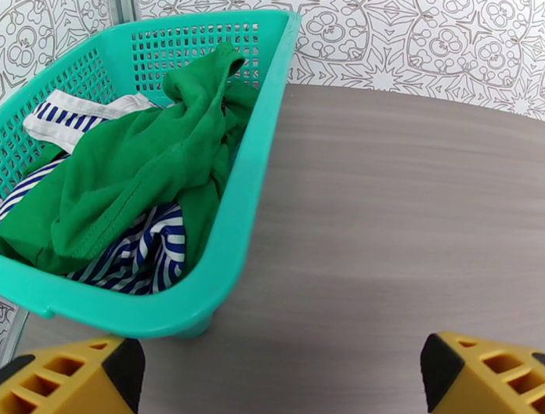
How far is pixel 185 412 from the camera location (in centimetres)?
15.1

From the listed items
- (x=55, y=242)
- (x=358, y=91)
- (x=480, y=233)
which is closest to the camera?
(x=55, y=242)

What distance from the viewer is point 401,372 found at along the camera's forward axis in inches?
6.54

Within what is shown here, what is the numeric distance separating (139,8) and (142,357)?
0.44m

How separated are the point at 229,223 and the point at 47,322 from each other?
7.10 inches

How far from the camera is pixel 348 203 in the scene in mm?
266

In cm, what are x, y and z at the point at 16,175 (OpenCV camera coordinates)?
(-23.3, -2.8, 22.6)

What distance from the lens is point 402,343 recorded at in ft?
0.59

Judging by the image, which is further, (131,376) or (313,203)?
(313,203)

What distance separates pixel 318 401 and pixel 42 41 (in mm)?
405

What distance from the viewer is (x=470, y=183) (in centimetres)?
28.6

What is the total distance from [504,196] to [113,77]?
1.544ft

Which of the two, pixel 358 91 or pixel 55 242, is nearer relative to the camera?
pixel 55 242

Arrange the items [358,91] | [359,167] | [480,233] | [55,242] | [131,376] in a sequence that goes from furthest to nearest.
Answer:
[358,91] → [359,167] → [480,233] → [55,242] → [131,376]

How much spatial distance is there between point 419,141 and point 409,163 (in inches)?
1.96

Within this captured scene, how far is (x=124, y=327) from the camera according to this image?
84 millimetres

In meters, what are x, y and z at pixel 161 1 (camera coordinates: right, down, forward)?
(-0.147, -0.272, 0.352)

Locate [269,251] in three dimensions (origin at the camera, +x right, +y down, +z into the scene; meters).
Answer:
(-0.002, 0.031, 0.233)

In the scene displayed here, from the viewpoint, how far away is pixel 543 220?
0.25 meters

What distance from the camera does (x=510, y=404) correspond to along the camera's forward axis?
0.147ft

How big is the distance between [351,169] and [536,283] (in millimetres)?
205

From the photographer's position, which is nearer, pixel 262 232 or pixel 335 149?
pixel 262 232

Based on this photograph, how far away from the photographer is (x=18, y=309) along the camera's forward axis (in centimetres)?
18.6
